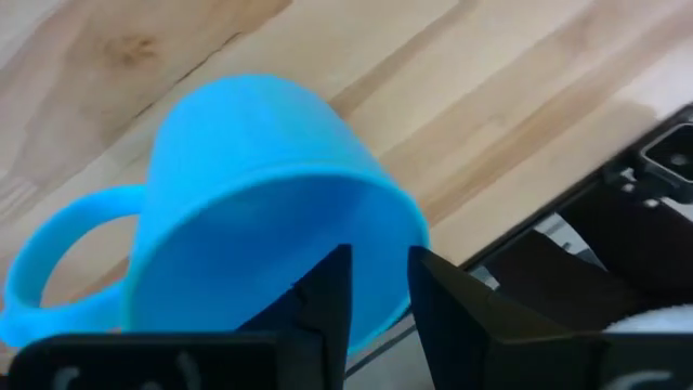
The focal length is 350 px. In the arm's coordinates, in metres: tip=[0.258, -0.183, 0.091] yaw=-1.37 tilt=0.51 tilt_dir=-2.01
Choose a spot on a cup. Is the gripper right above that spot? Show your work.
Cup: at (232, 187)
Going straight down, the gripper lands at: (292, 133)
Offset right in the picture ≈ -0.038 m
Offset up in the picture ≈ 0.038 m, ignoring height (the point only appears below the landing spot because of the viewpoint)
Picture right, in the arm's axes = (cos(yaw), sin(yaw)) = (cos(-1.37), sin(-1.37)) = (0.199, -0.980)
Picture up, in the arm's axes = (-sin(yaw), cos(yaw)) = (0.980, 0.199)
Move = offset right · picture right + offset up · picture up = -0.038 · (0.199, -0.980) + 0.038 · (0.980, 0.199) = (0.030, 0.045) m
New position = tip + move = (0.258, -0.183) + (0.030, 0.045) = (0.288, -0.138) m
Distance to move = √(0.030² + 0.045²) = 0.054 m
Lined up (within 0.02 m)? 0.054 ≥ 0.02, so no
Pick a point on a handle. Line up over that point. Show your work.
Handle: at (121, 200)
Going straight down, the gripper lands at: (292, 133)
Offset right in the picture ≈ -0.082 m
Offset up in the picture ≈ -0.013 m
Picture right, in the arm's axes = (cos(yaw), sin(yaw)) = (cos(-1.37), sin(-1.37)) = (0.199, -0.980)
Picture up, in the arm's axes = (-sin(yaw), cos(yaw)) = (0.980, 0.199)
Move = offset right · picture right + offset up · picture up = -0.082 · (0.199, -0.980) + (-0.013) · (0.980, 0.199) = (-0.029, 0.078) m
New position = tip + move = (0.258, -0.183) + (-0.029, 0.078) = (0.229, -0.105) m
Distance to move = √((-0.029)² + 0.078²) = 0.083 m
Already lined up (within 0.02 m)? 0.083 ≥ 0.02, so no
